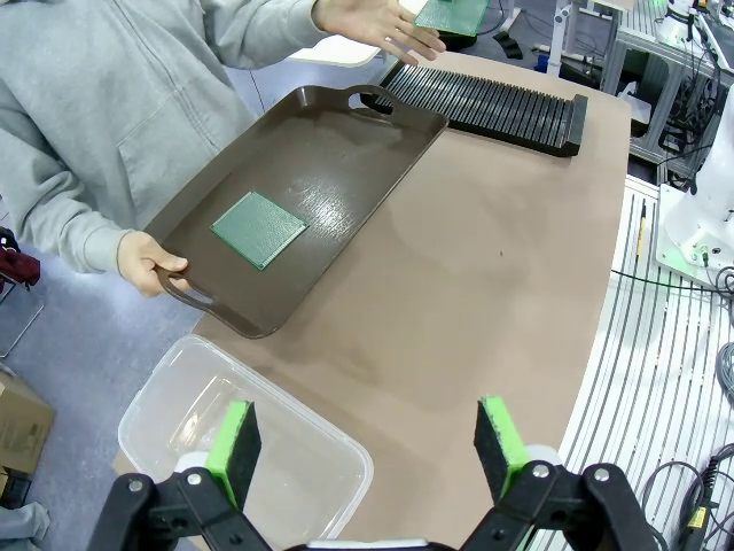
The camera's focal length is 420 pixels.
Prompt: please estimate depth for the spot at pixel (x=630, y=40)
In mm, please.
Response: around 1194 millimetres

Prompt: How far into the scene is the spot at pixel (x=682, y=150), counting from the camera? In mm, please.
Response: around 1523 millimetres

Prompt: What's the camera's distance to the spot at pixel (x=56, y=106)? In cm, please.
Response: around 44.7 centimetres

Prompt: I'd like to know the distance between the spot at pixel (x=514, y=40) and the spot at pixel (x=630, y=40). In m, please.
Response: around 1.236 metres

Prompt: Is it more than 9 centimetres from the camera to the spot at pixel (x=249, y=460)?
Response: yes

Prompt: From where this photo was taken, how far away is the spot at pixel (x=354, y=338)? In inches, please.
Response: around 24.0 inches

